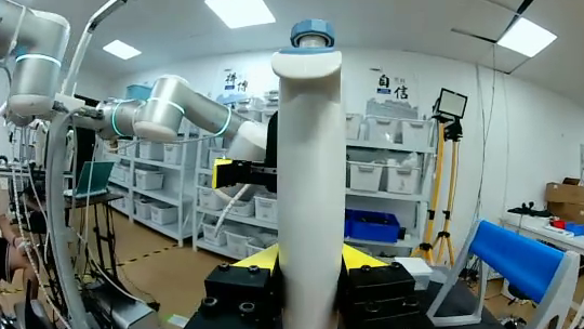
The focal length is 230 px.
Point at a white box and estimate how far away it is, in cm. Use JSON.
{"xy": [366, 174], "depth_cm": 183.2}
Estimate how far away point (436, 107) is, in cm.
160.5
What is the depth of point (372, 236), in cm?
179.8
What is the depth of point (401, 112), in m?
2.38
